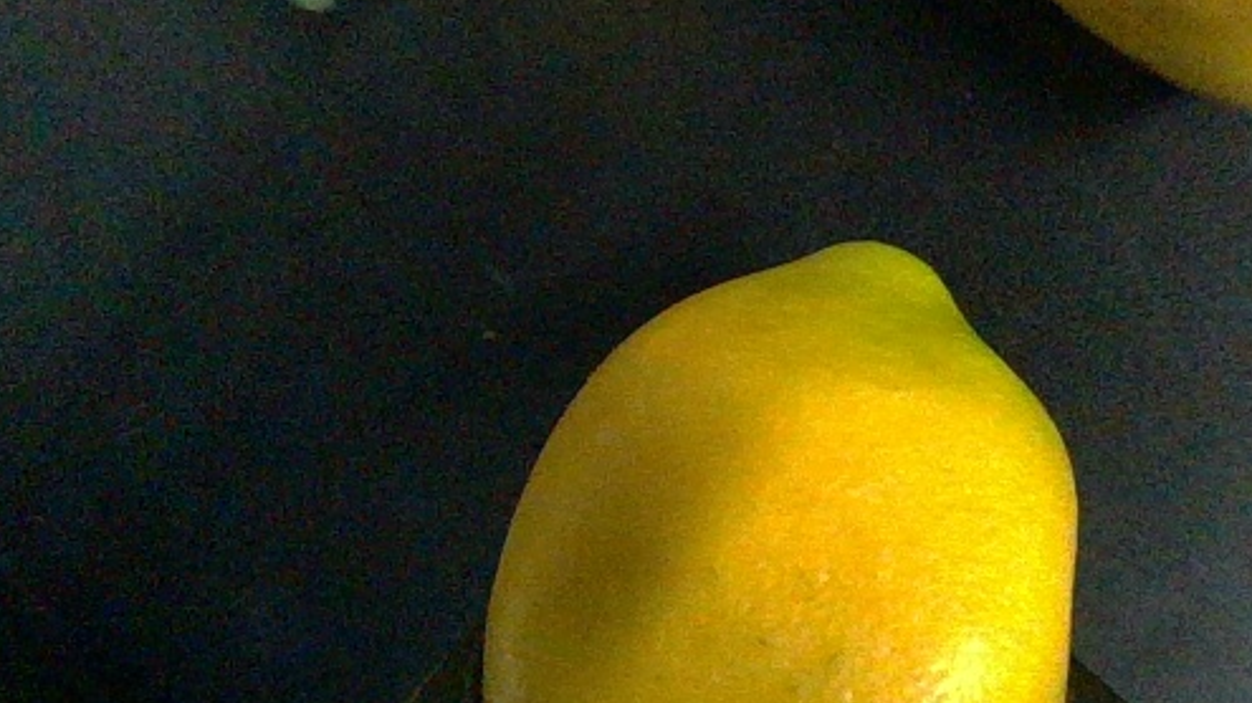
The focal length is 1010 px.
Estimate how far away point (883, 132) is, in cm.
15.0
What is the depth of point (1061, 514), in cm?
8.0
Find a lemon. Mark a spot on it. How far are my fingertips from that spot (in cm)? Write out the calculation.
Where the fingertips would meet: at (750, 663), depth ≈ 10.0 cm
Lemon: at (785, 628), depth ≈ 7.0 cm
Ahead = object depth - fingertip depth = 7.0 - 10.0 = -3.0 cm
Right of the fingertips ≈ 0.0 cm
Down from the fingertips ≈ -0.9 cm
Distance = √(ahead² + right² + down²) = √((-3.0)² + 0.0² + (-0.9)²) = 3.1 cm
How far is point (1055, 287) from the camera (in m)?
0.14
